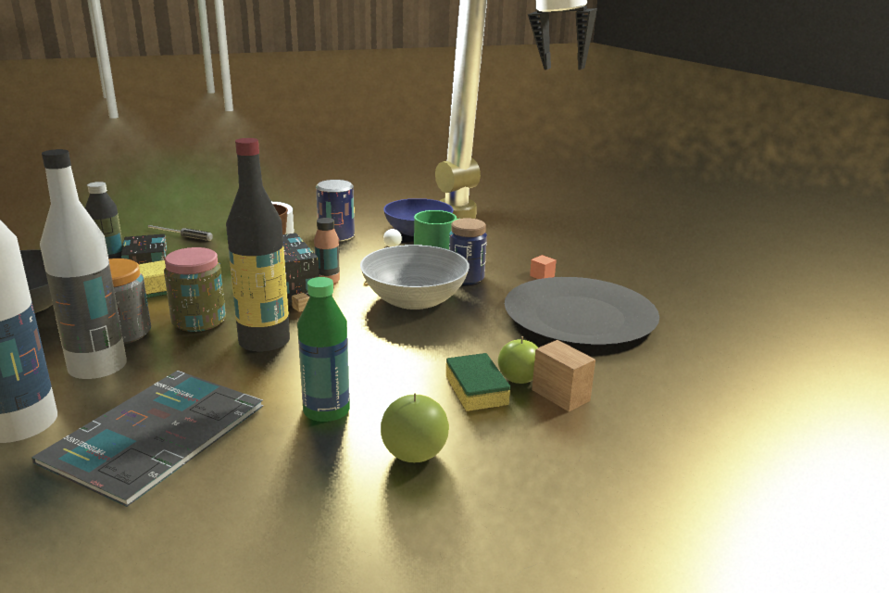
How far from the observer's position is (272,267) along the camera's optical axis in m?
1.041

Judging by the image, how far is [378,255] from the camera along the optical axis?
1285mm

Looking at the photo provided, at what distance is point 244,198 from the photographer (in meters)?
1.005

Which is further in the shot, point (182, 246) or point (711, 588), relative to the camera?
point (182, 246)

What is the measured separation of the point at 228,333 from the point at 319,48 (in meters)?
3.430

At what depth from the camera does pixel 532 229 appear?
1592mm

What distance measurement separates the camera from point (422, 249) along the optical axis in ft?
4.308

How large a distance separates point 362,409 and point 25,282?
1.379ft

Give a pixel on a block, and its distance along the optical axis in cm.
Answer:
(543, 267), 133.4 cm

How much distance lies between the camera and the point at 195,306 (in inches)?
43.77

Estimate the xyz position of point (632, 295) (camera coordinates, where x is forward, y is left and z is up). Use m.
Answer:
(1.260, -0.320, 0.002)

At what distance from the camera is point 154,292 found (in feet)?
4.066

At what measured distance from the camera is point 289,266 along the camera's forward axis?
47.52 inches

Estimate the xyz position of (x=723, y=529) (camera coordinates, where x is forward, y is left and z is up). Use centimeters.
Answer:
(77.2, -29.0, -24.2)

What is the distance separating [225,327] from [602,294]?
626 millimetres

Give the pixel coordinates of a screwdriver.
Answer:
(189, 233)

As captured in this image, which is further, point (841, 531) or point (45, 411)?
point (45, 411)

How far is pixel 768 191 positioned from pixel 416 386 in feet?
4.266

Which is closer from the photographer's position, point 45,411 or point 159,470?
point 159,470
